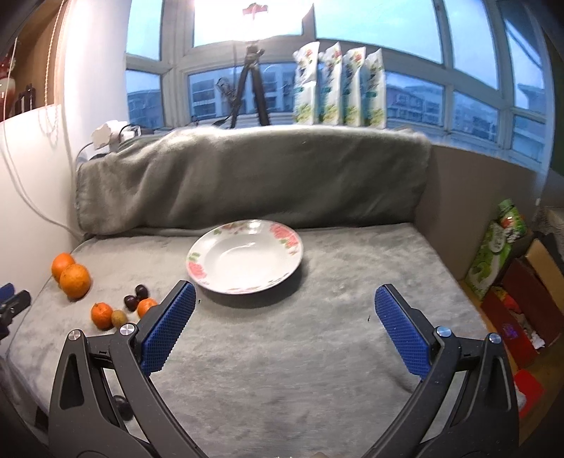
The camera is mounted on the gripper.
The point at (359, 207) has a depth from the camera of forty-one centimetres.
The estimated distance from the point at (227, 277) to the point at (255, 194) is sixteen centimetres.
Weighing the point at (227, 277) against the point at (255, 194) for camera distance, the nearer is the point at (227, 277).
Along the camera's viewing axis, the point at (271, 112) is one hundred four centimetres out.
